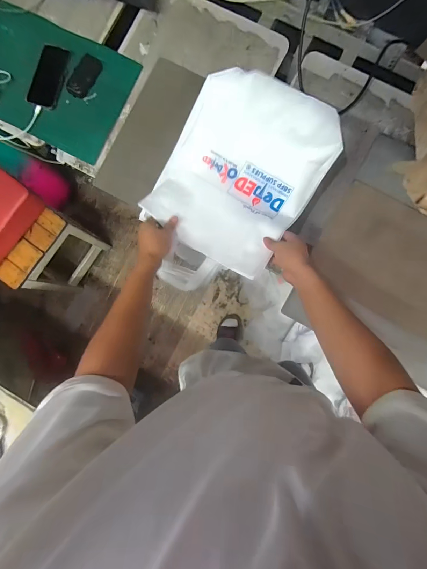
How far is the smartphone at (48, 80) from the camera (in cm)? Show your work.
Edge pixels: (59, 47), (39, 106)
Actual span across the line of sight ≈ 16.1 cm
Apparent span = √((59 - 39)² + (106 - 47)²) = 62 px
Focal length ≈ 270 px
Distance from the camera = focal length · actual span / apparent span = 270 · 16.1 / 62 = 70.1 cm
